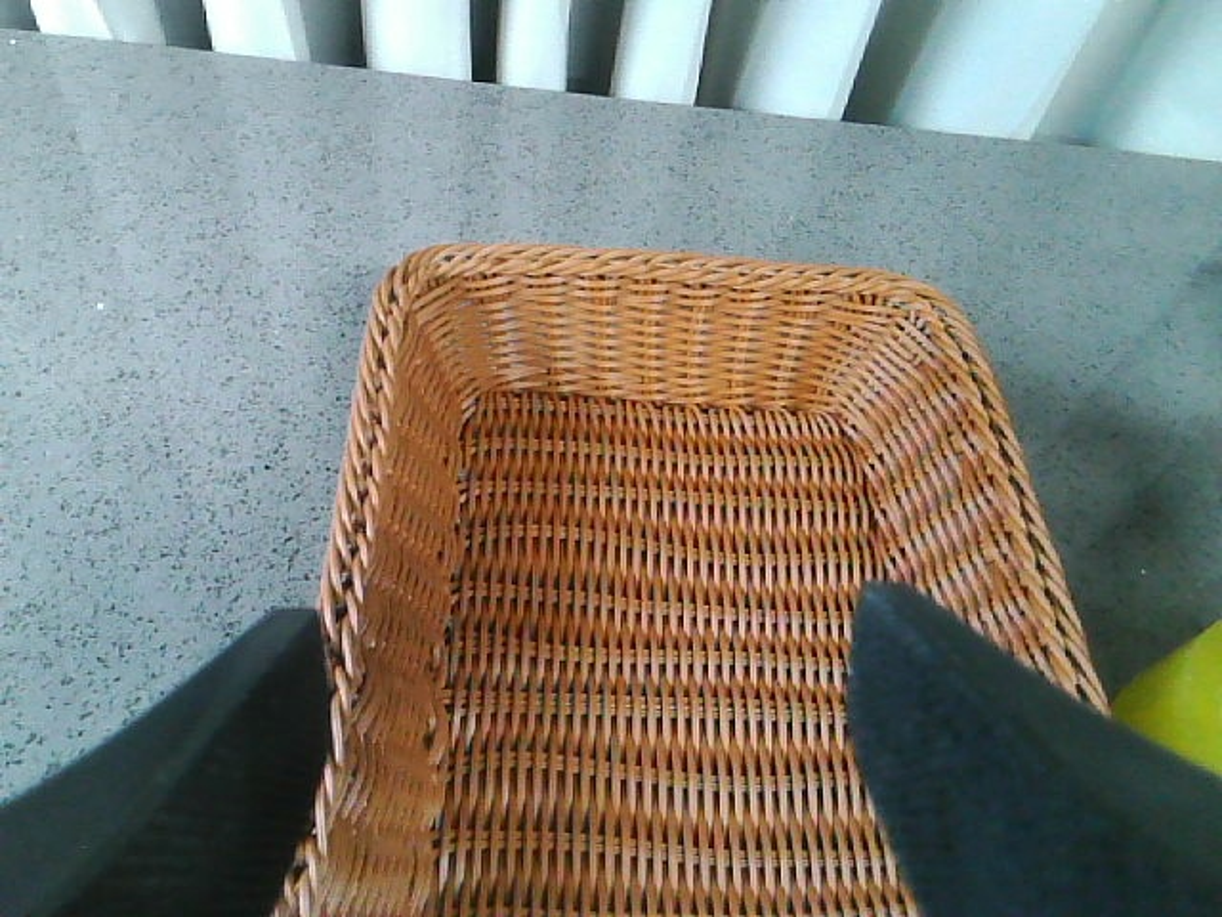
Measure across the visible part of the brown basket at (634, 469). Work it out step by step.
Physical span ≈ 24.5 cm
Edge pixels: (326, 578), (1066, 597)
Span in pixels = √((1066 - 326)² + (597 - 578)²) = 740 px
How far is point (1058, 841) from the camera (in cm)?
7.3
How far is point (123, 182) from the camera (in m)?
0.48
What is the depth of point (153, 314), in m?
0.43
